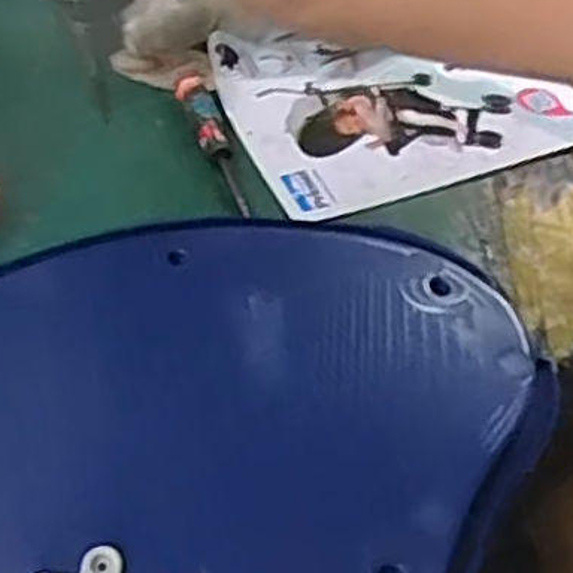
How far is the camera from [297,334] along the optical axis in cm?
31.0

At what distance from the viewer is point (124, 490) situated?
10.62 inches

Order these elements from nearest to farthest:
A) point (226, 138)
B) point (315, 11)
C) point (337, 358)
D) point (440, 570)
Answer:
1. point (440, 570)
2. point (337, 358)
3. point (315, 11)
4. point (226, 138)

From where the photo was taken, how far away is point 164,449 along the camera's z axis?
0.281 m

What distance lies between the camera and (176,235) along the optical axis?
334mm

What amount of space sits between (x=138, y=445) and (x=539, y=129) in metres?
0.316

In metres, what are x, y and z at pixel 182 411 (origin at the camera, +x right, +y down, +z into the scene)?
(-0.032, 0.038, 0.290)

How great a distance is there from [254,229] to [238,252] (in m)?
0.012

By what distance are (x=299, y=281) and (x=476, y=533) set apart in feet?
0.323

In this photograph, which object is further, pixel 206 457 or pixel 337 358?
pixel 337 358

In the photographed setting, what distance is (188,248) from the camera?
33.1 cm

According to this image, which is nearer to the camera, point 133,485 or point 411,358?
point 133,485

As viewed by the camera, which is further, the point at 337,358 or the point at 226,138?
the point at 226,138

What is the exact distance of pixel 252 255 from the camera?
12.92 inches

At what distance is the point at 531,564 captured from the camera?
0.354m

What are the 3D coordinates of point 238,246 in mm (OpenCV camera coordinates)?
(-17, -14, 331)

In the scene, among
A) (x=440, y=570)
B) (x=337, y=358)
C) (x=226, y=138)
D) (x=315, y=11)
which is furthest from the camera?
(x=226, y=138)

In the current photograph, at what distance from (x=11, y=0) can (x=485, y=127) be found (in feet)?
0.908

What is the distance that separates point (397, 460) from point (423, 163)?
0.758ft

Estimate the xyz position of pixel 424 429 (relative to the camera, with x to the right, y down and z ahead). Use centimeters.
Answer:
(4.2, 4.4, 29.6)

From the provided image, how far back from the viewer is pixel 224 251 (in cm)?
33.0

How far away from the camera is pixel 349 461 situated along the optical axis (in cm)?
28.7

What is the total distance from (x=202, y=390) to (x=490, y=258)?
203mm
